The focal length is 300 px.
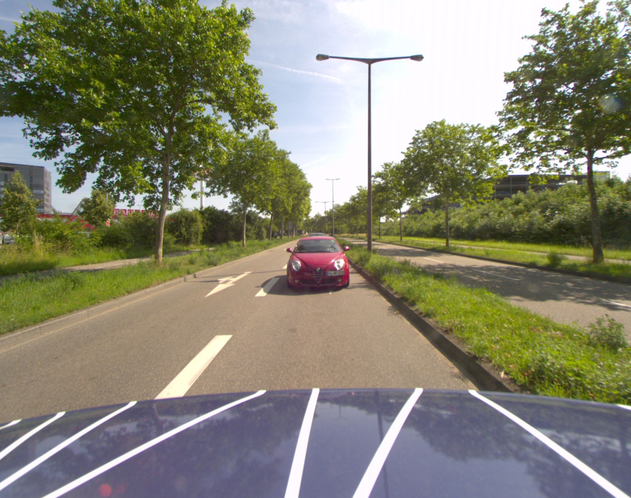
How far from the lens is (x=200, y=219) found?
30485 millimetres

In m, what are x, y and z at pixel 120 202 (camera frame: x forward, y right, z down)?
(14.26, -9.17, -2.18)

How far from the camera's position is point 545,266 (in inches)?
521

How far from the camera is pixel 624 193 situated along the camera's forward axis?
24.5 meters

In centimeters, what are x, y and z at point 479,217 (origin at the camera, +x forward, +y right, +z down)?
(4272, 2306, -448)

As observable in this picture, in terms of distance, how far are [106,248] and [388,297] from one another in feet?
66.7

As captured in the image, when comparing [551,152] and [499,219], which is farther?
[499,219]

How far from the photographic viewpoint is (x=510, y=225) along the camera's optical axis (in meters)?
35.9

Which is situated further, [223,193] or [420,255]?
[223,193]

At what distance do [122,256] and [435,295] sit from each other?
19867mm

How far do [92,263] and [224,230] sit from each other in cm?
2431

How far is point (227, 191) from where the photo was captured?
24.7 m

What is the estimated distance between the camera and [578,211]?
27676 mm

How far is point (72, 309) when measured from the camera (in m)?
6.45

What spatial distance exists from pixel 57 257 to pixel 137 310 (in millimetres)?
12908

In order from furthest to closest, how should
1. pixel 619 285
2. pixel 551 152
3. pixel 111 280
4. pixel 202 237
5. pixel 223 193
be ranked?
pixel 202 237
pixel 223 193
pixel 551 152
pixel 619 285
pixel 111 280

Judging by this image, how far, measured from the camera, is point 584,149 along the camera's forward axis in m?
12.5

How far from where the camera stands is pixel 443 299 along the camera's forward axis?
6074 millimetres

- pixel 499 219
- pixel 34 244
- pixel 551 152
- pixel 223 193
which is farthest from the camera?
pixel 499 219

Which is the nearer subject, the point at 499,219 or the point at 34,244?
the point at 34,244

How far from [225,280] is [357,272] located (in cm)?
507

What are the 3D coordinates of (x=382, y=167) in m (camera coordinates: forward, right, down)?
(43.34, 9.64, -11.73)

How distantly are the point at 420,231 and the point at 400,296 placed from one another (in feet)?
205
